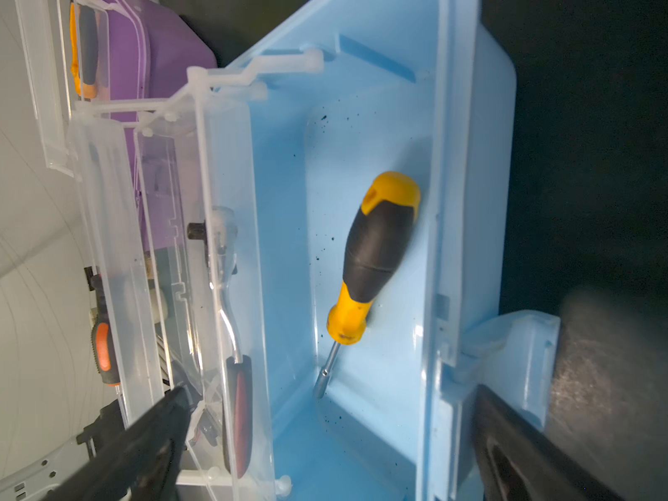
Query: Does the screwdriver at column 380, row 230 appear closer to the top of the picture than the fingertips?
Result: Yes.
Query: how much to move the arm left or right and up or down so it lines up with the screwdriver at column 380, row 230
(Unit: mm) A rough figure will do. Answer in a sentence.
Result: It needs 31 mm right and 32 mm up.
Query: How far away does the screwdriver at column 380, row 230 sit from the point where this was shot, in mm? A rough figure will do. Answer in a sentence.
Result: That's 142 mm.
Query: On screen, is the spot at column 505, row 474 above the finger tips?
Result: No.
